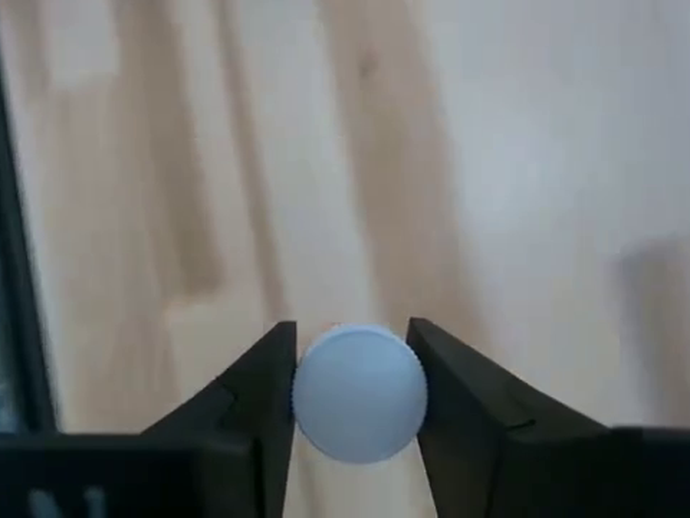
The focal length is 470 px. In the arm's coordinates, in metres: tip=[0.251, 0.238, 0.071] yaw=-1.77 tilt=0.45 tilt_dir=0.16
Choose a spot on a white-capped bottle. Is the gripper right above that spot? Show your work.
White-capped bottle: pixel (358, 392)
Where the gripper would land: (345, 340)
Error right in the image ≈ 0.003 m
Error up in the image ≈ -0.006 m
Image right, in the arm's axes = (cos(yaw), sin(yaw)) = (cos(-1.77), sin(-1.77)) = (-0.198, -0.980)
Image up, in the arm's axes = (-sin(yaw), cos(yaw)) = (0.980, -0.198)
Move = error right × image right + error up × image up = 0.003 × (-0.198, -0.980) + (-0.006) × (0.980, -0.198) = (-0.006, -0.002) m
New position = tip + move = (0.251, 0.238) + (-0.006, -0.002) = (0.245, 0.236) m
Length of the move = √((-0.006)² + (-0.002)²) = 0.006 m
Lined up (within 0.02 m)? 0.006 < 0.02, so yes
